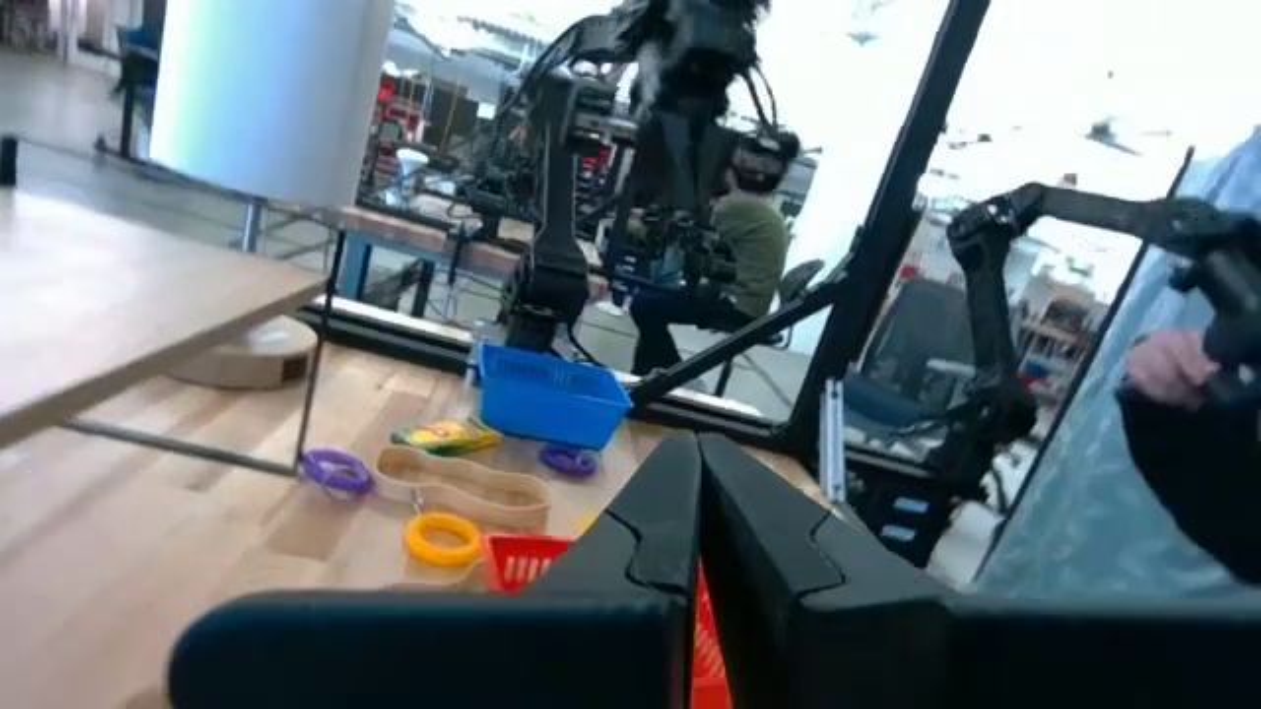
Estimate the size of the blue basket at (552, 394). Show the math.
True size ≈ 14.4 cm
Opposite edges: (479, 384), (626, 413)
Size in pixels = √((626 - 479)² + (413 - 384)²) = 150 px
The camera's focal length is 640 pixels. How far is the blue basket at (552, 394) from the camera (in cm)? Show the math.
Distance = focal length × true size / size in pixels = 640 × 14.4 / 150 = 61.4 cm
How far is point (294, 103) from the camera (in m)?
0.49
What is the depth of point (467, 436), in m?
0.56
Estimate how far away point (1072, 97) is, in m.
3.32
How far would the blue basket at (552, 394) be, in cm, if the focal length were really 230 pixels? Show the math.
Distance = focal length × true size / size in pixels = 230 × 14.4 / 150 = 22.1 cm
